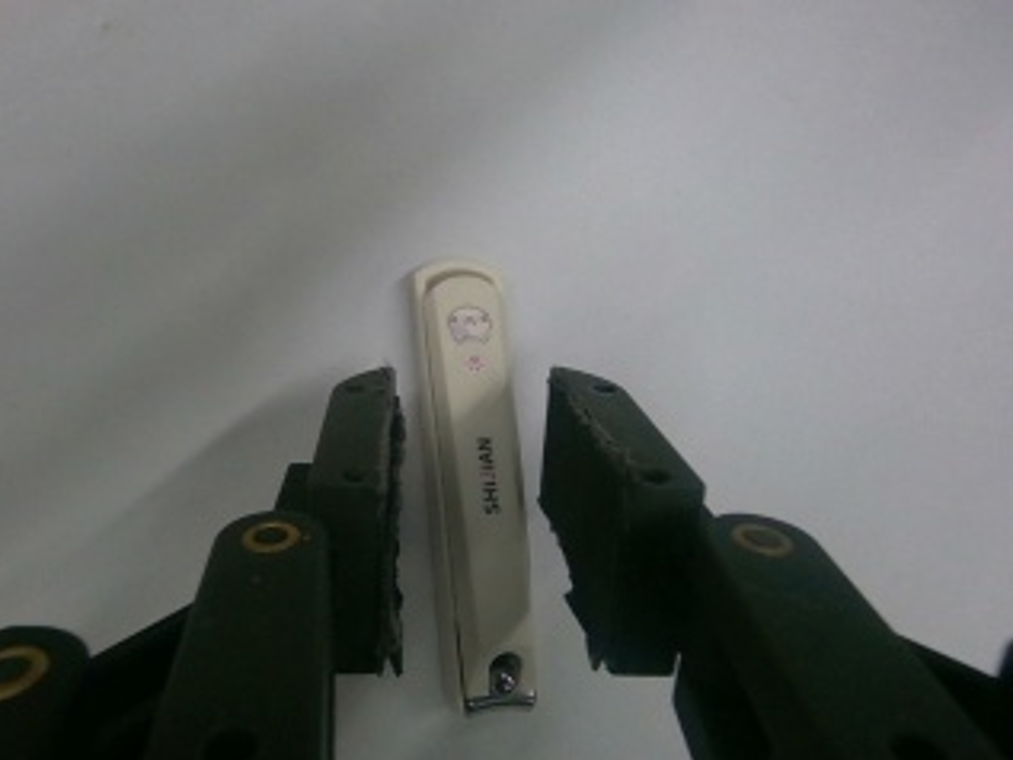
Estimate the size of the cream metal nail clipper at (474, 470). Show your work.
Actual size ≈ 7.3 cm
Opposite edges: (457, 261), (495, 707)
Size in the image = √((495 - 457)² + (707 - 261)²) = 448 px
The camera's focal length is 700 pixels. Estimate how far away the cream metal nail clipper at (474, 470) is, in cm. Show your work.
Depth = focal length × actual size / size in the image = 700 × 7.3 / 448 = 11.4 cm
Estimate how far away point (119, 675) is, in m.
0.06
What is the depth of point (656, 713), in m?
0.12
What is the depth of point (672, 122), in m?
0.14
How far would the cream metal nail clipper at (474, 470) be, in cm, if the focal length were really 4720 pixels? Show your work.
Depth = focal length × actual size / size in the image = 4720 × 7.3 / 448 = 76.9 cm
